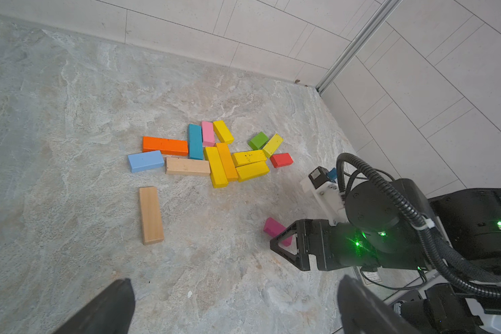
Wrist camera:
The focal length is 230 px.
Is the target, the short plain wood block at (177, 165), left or right of where the fingers are?
Left.
does the wooden block at (148, 196) fall within 130 mm of gripper tips
Return a boolean.
False
fingertips to the short plain wood block at (177, 165), forward component along the gripper's pointing direction only?
318 mm.
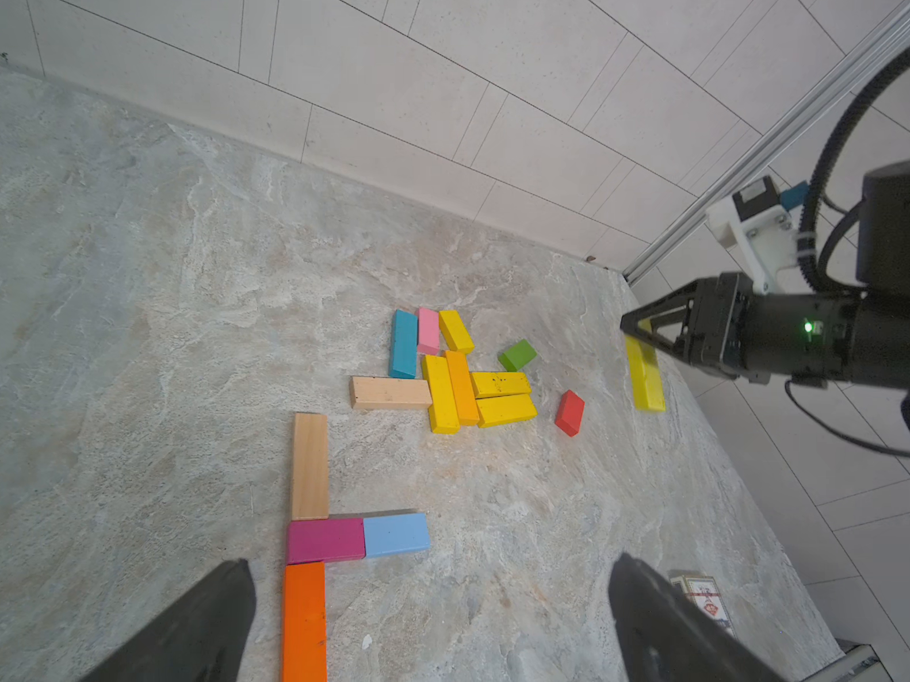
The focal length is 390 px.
Is the target, the light blue block at (397, 534), left or right of where the fingers are?
Left.
does the long plain wooden block at (309, 436) fall within 160 mm of gripper tips
Return a boolean.
False
fingertips to the orange block at (305, 577), forward component along the gripper's pointing direction only?
118 mm.
